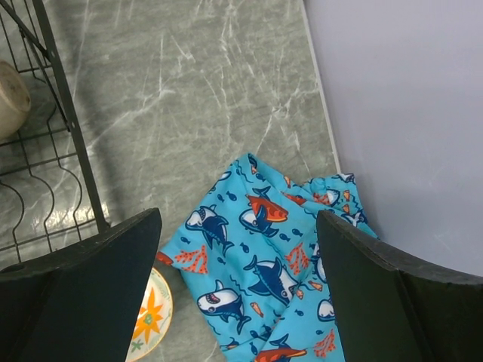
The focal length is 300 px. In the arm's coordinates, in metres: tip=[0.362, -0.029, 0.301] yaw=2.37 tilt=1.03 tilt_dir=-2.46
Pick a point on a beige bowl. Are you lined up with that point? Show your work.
Beige bowl: at (16, 105)
Spot straight below the gripper: (210, 220)
Error right in the picture ≈ -0.224 m
Error up in the picture ≈ 0.128 m
Picture right, in the arm's axes = (cos(yaw), sin(yaw)) = (cos(2.37), sin(2.37)) = (-0.717, 0.697)
Picture up, in the arm's axes = (-sin(yaw), cos(yaw)) = (-0.697, -0.717)
Move = error right × picture right + error up × picture up = -0.224 × (-0.717, 0.697) + 0.128 × (-0.697, -0.717) = (0.071, -0.248) m
Target = tip + move = (0.362, -0.029) + (0.071, -0.248) = (0.433, -0.277) m
Distance to move = √(0.071² + (-0.248)²) = 0.258 m
Lined up (within 0.02 m)? 0.258 ≥ 0.02, so no
